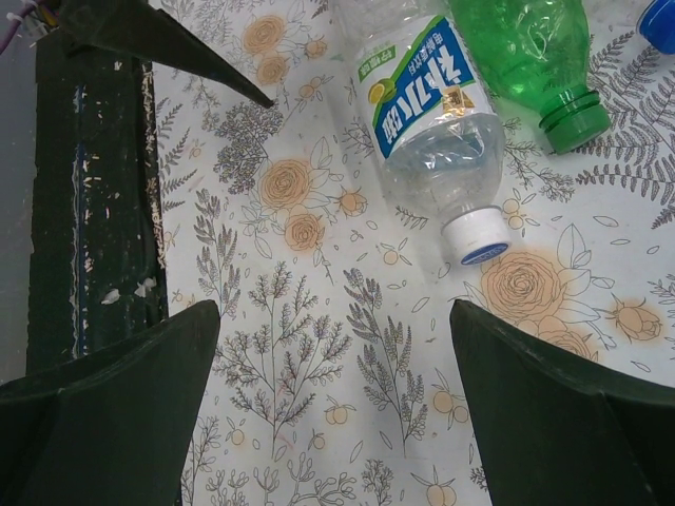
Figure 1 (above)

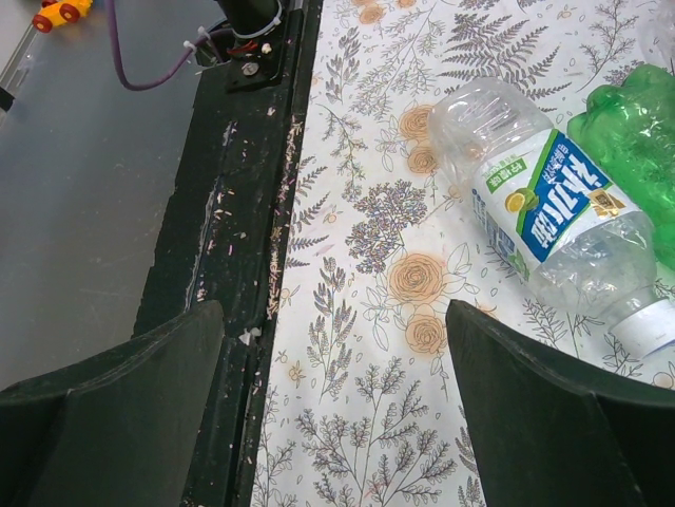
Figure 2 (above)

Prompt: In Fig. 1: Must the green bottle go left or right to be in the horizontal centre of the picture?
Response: left

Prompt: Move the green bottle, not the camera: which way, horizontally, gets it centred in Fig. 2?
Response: left

